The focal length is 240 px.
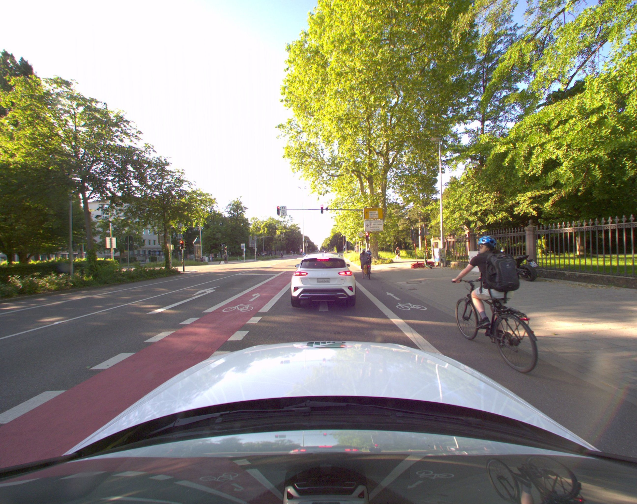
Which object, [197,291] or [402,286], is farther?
[402,286]

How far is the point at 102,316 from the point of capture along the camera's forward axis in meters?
6.07

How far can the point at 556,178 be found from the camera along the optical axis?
751cm

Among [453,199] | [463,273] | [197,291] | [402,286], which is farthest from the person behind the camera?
[453,199]

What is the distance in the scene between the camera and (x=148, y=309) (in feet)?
22.1

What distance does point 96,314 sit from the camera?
6200 mm

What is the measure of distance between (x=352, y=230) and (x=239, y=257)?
1708 inches

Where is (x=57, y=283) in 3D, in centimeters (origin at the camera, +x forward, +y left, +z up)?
(1179, 1315, -162)

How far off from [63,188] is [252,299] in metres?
16.8

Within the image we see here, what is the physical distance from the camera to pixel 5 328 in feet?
17.3

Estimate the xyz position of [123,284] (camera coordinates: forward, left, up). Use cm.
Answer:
(1516, 1267, -211)

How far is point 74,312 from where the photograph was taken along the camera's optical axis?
671cm

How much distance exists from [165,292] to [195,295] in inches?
78.1

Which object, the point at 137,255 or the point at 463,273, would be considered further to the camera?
the point at 137,255

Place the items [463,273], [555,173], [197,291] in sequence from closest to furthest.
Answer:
[463,273], [555,173], [197,291]

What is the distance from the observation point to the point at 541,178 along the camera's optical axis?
782 cm

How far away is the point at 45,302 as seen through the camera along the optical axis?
9064mm

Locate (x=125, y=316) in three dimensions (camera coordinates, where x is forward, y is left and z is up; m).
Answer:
(6.02, 4.98, -1.64)

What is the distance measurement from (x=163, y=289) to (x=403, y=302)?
1040 centimetres

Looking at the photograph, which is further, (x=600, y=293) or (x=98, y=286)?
(x=98, y=286)

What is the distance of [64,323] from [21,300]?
8280mm

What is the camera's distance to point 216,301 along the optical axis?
25.1 ft

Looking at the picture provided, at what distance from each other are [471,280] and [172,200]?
72.2 ft
